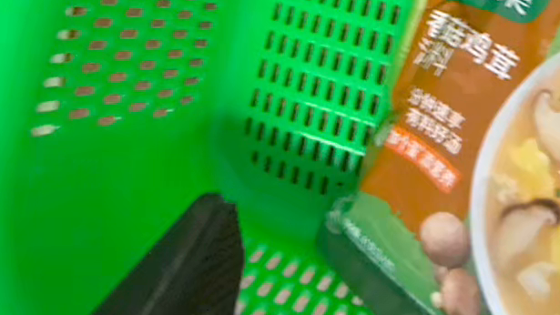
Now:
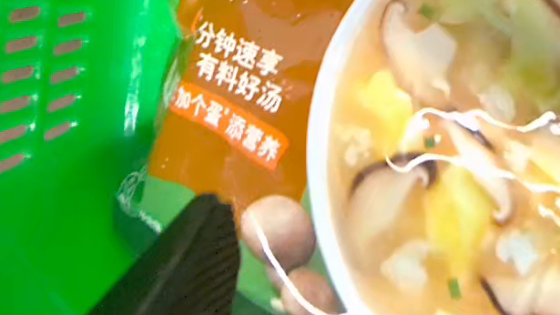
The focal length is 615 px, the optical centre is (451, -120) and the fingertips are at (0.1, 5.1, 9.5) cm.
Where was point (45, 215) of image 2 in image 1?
[170, 157]
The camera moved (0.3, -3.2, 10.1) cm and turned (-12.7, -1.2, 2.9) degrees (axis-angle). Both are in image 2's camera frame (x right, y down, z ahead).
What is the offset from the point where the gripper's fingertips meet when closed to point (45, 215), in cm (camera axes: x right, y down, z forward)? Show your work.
Same point in image 1: (170, 157)
Lens distortion: small
Without the rotation = (170, 157) rotated by (12.7, 1.2, -2.9) degrees = (215, 16)
Shift in y = 16 - 215 = -199 px
Pixels from centre = 16 - (-120) = 136 px
Depth = (focal length * move down - pixels from centre * move ahead) / shift = (615 * (-3.2) - 136 * 10.1) / (-199) = (-1968 - 1373.6) / (-199) = -3341.6 / (-199) = 16.8 cm
Right of the camera: about -11.1 cm
Down from the camera: about 8.6 cm
From the fingertips = (right, down, depth) - fingertips = (-11.1, 8.6, 16.8) - (0.1, 5.1, 9.5) = (-11.2, 3.5, 7.3) cm
Between the fingers? no
